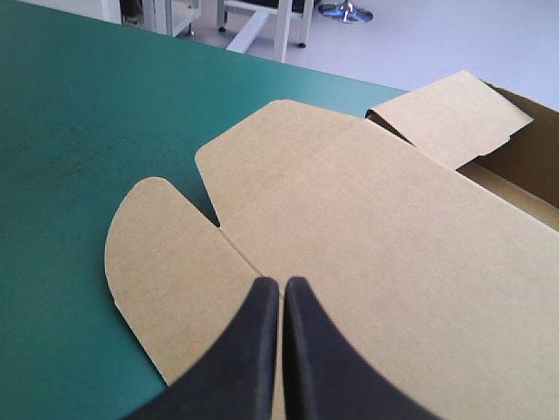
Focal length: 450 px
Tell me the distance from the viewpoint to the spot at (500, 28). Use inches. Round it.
120 in.
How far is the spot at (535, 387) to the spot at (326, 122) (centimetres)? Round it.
28 cm.
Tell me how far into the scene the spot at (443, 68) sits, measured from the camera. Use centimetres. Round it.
245 cm.
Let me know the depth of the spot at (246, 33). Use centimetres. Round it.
223 cm.
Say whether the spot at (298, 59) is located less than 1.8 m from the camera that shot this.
No.
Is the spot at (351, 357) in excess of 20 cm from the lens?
No.
